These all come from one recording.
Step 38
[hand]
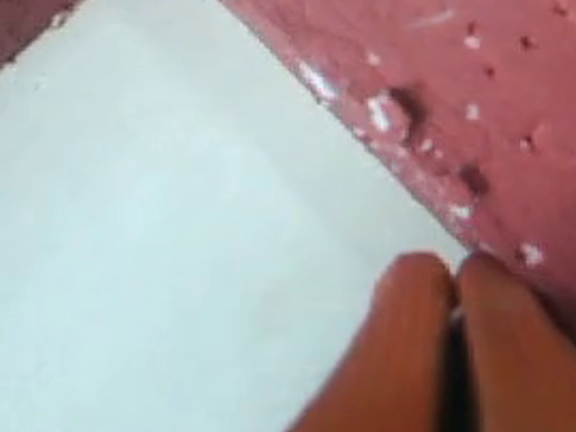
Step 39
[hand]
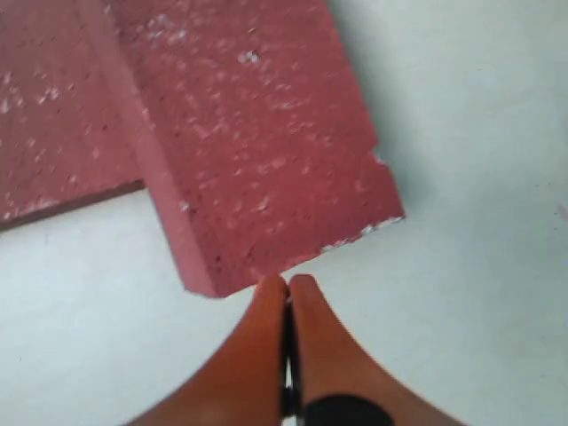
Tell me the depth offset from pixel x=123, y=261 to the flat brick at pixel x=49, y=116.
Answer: About -1.7 in
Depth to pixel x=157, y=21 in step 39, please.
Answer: About 7.8 in
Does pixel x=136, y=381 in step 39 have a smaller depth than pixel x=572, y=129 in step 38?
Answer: No
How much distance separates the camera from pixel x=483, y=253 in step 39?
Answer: About 11.5 in
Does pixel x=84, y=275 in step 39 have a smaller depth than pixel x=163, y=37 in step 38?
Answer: No
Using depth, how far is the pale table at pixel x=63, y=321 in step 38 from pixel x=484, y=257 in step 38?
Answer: About 3.2 in
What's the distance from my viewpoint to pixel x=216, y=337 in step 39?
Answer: About 10.8 in
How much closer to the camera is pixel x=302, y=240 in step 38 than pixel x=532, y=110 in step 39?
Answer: 5.3 in
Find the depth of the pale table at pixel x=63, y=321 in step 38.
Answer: About 6.7 in
